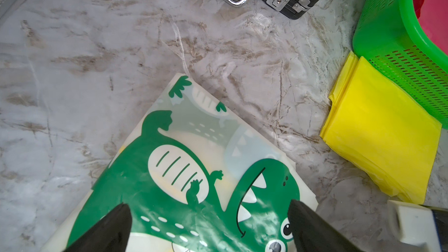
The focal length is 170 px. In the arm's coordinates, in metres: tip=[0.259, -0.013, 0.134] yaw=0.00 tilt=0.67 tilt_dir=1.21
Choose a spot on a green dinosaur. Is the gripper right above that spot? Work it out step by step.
Green dinosaur: at (157, 178)
Spot straight below the gripper: (190, 181)
Gap right in the image: about -0.031 m
Gap up in the image: about 0.004 m
Image right, in the arm's axes = (cos(yaw), sin(yaw)) = (cos(0.00), sin(0.00)) = (1.000, 0.000)
Image up, in the arm's axes = (-sin(yaw), cos(yaw)) = (0.000, 1.000)
Move = gap right * image right + gap up * image up = -0.031 * (1.000, 0.000) + 0.004 * (0.000, 1.000) = (-0.031, 0.004) m
Target = tip + move = (0.259, -0.013) + (-0.031, 0.004) = (0.228, -0.009) m
Length of the move = sqrt((-0.031)^2 + 0.004^2) = 0.031 m
Lined up (within 0.02 m)? 0.031 >= 0.02, so no
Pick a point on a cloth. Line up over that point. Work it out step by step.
Cloth: at (380, 130)
Spot straight below the gripper: (190, 181)
Gap right in the image: about 0.334 m
Gap up in the image: about 0.055 m
Image right, in the arm's axes = (cos(yaw), sin(yaw)) = (cos(0.00), sin(0.00)) = (1.000, 0.000)
Image up, in the arm's axes = (-sin(yaw), cos(yaw)) = (0.000, 1.000)
Move = gap right * image right + gap up * image up = 0.334 * (1.000, 0.000) + 0.055 * (0.000, 1.000) = (0.334, 0.055) m
Target = tip + move = (0.259, -0.013) + (0.334, 0.055) = (0.593, 0.042) m
Length of the move = sqrt(0.334^2 + 0.055^2) = 0.338 m
Lined up before the move (within 0.02 m)? 0.338 >= 0.02, so no
